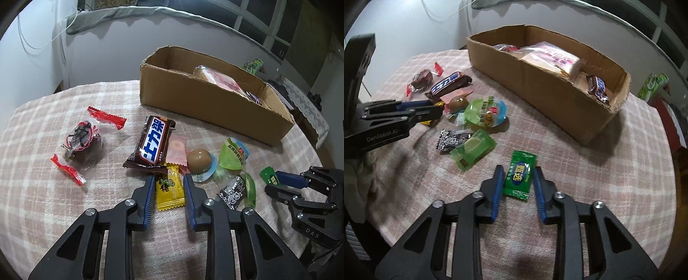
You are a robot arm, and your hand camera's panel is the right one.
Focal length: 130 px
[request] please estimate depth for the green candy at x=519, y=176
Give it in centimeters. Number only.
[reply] 11.8
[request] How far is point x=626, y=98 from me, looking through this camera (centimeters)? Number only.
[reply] 10.4
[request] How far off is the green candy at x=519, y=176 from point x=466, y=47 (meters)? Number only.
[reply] 0.857
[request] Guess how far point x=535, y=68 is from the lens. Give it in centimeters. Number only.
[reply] 11.9
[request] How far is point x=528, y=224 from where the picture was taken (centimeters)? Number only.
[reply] 10.0
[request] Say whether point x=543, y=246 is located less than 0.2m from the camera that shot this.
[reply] yes
